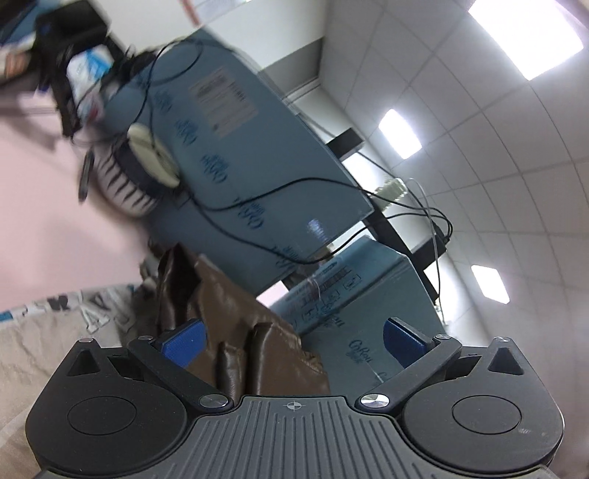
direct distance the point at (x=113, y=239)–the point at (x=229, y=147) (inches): 8.2
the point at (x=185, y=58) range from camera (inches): 14.3
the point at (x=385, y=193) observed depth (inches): 16.7
